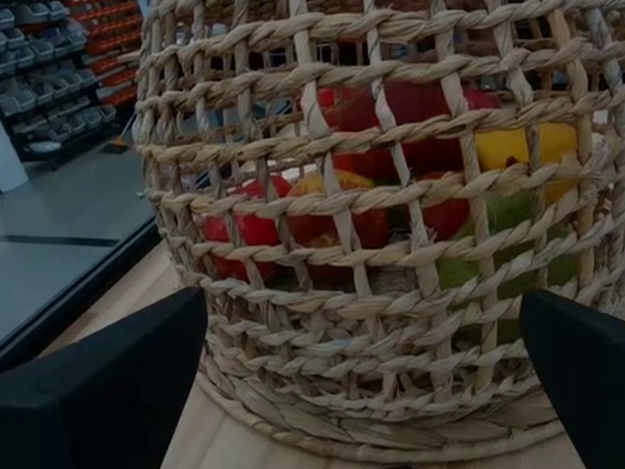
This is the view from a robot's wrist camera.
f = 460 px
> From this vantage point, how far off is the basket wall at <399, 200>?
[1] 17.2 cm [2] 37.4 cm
1
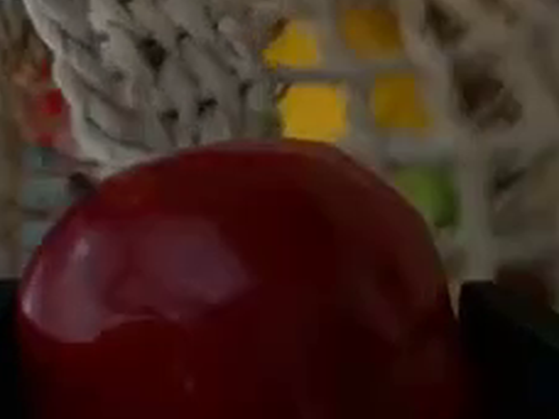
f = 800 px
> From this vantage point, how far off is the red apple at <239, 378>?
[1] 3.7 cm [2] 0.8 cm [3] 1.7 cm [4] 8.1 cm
4
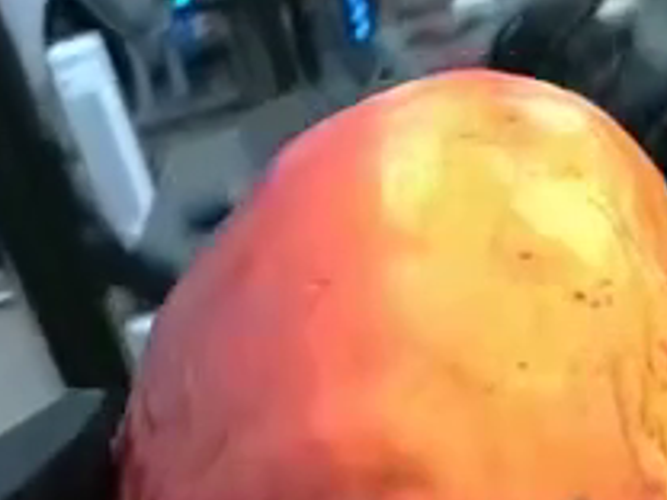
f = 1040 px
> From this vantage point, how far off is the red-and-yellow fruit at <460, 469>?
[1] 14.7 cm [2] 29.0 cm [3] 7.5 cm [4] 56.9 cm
3
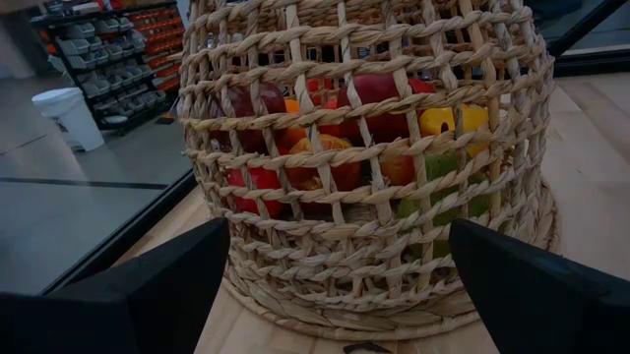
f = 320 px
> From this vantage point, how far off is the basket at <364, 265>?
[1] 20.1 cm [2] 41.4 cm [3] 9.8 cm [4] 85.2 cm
1
